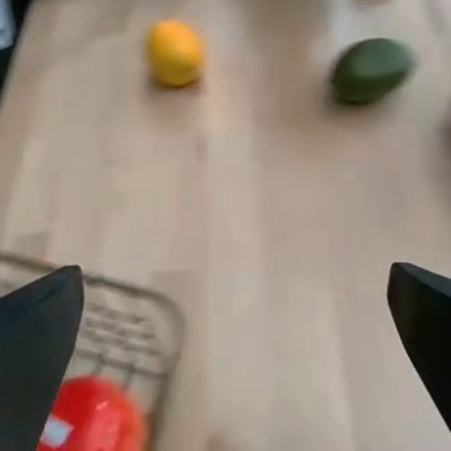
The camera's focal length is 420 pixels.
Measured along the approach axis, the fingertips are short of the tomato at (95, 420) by 3.5 inches.
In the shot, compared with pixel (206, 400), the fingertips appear higher.
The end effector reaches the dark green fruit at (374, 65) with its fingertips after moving 5.8 inches right, 2.1 inches up and 11.4 inches forward.
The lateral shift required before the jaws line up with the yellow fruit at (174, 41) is 1.0 inches left.
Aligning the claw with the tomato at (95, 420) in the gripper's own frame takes 2.5 inches left and 5.3 inches down.
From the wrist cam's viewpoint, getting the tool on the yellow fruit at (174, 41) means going up.
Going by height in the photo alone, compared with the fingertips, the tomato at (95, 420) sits lower.
